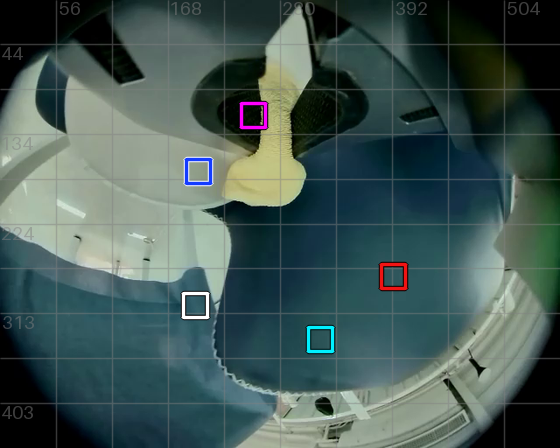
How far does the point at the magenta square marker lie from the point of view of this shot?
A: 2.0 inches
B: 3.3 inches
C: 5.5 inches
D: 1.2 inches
B
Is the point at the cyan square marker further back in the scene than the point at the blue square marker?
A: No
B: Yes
A
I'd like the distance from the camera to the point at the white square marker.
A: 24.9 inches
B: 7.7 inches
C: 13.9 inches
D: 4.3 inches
B
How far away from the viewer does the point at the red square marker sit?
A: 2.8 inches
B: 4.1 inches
B
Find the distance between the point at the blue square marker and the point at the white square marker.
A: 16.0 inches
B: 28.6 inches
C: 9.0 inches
C
